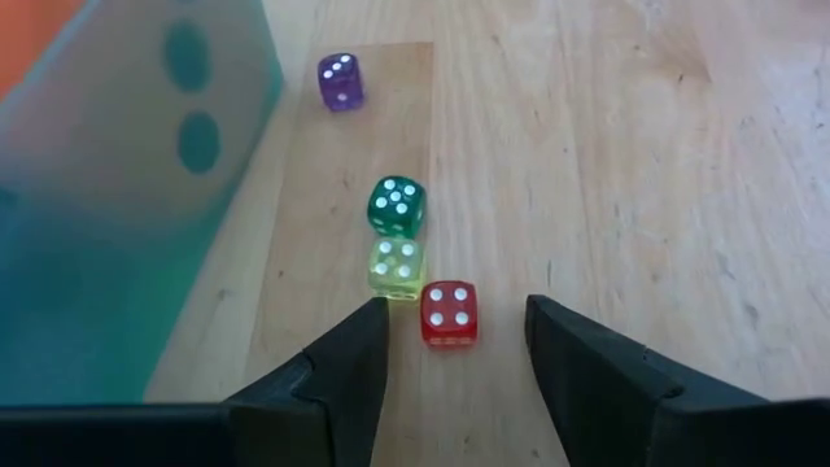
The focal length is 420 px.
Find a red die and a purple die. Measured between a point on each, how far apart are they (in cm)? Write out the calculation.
Red die: at (448, 296), depth: about 10.2 cm
Purple die: at (339, 69), depth: about 13.8 cm
Difference in the image plane: about 7.7 cm
Depth difference = 13.8 - 10.2 = 3.6 cm
Straight-line distance = sqrt(difference in the image plane^2 + depth difference^2) = sqrt(7.7^2 + 3.6^2) = 8.5 cm
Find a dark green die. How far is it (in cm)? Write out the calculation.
Pixel: (396, 212)
Edge pixels: (393, 236), (400, 177)
Size in pixels = sqrt((400 - 393)^2 + (236 - 177)^2) = 59 px
True size: about 1.6 cm
Depth = focal length * true size / size in pixels = 420 * 1.6 / 59 = 11.4 cm
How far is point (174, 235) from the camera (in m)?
0.11
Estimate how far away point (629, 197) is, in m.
0.12
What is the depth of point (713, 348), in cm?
10.3
